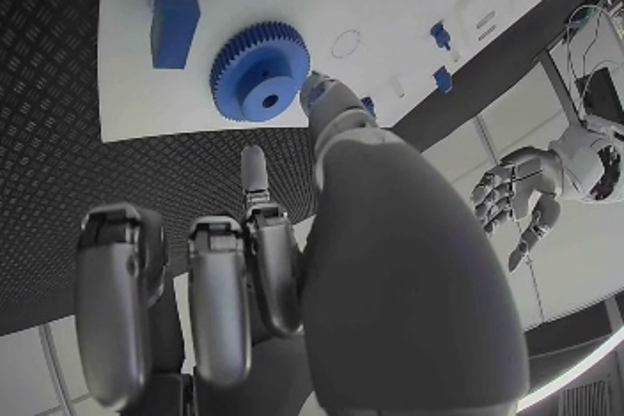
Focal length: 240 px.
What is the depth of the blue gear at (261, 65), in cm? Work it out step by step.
Real span ≈ 5.6 cm
Edge pixels: (232, 120), (284, 23)
Span in pixels = √((284 - 232)² + (120 - 23)²) = 110 px
Depth = focal length · real span / span in pixels = 240 · 5.6 / 110 = 12.2 cm
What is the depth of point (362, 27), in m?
0.15
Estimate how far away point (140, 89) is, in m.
0.10
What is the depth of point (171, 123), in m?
0.14
